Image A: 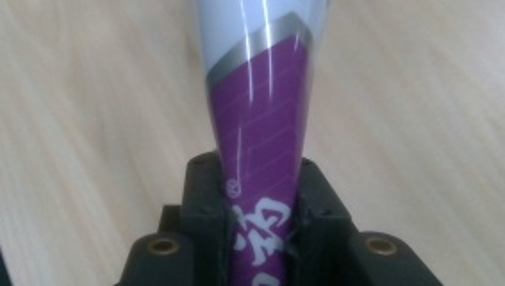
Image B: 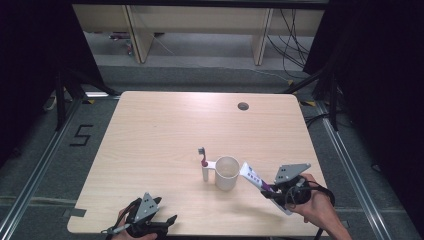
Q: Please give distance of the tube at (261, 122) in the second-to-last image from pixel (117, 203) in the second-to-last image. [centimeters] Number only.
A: 12.4
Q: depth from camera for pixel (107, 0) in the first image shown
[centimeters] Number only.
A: 22.4
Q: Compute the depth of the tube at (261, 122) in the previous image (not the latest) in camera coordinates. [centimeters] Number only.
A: 8.1
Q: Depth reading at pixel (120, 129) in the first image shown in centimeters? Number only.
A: 19.5
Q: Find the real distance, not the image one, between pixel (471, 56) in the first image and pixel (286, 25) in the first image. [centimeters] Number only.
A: 20.0
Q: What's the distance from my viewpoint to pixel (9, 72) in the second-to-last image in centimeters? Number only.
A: 20.0
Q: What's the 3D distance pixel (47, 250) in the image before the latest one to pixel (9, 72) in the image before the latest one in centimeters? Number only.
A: 10.2
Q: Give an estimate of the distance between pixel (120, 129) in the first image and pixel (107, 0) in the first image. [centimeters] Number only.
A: 8.4
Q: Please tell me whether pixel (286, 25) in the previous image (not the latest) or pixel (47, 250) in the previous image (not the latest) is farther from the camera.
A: pixel (47, 250) in the previous image (not the latest)
